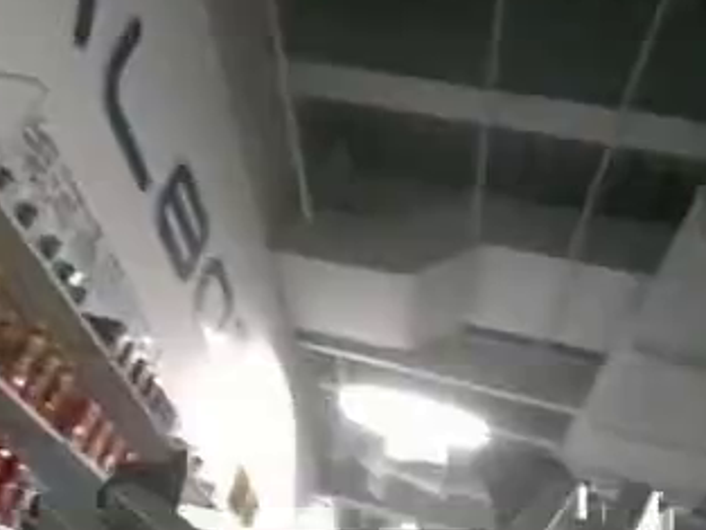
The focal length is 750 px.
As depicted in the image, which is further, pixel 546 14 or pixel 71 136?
pixel 546 14

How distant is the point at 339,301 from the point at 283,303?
0.558m

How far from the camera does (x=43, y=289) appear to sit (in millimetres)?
2091

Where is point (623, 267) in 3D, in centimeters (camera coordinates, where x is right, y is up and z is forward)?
(173.7, -1.9, 494.2)

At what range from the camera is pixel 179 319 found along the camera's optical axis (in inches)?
157.29

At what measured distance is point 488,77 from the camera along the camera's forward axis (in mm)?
4079

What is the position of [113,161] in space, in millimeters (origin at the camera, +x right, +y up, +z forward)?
(-967, 417, 2969)

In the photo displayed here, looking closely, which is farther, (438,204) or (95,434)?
(438,204)

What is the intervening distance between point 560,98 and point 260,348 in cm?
285.2

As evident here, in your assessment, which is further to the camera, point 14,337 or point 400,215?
point 400,215

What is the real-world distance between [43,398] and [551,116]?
296.5 centimetres

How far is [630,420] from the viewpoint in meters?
5.532

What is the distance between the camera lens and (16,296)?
213.0cm

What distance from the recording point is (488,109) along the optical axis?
419.8 centimetres

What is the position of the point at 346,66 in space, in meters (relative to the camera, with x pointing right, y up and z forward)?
(-0.046, 1.105, 4.224)

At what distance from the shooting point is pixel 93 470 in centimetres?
256.5

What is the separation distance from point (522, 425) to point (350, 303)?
2367mm

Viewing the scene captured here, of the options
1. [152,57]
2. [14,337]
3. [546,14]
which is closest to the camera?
[14,337]

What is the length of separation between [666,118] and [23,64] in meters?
2.989

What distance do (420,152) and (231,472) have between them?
9.091 feet

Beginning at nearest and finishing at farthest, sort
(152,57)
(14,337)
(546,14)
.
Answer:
(14,337)
(152,57)
(546,14)

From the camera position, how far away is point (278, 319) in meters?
5.962

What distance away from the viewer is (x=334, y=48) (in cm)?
430.1
